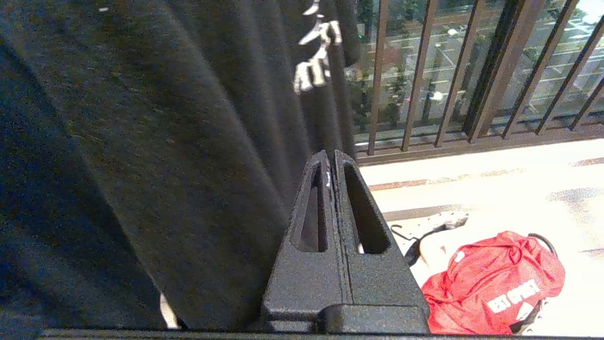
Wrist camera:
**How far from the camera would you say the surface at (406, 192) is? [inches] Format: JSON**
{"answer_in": 47.1}

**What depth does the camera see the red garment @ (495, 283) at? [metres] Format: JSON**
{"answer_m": 0.732}

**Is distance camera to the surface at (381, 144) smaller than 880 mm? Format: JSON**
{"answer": false}

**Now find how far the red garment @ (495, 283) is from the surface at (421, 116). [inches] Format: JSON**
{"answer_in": 23.0}

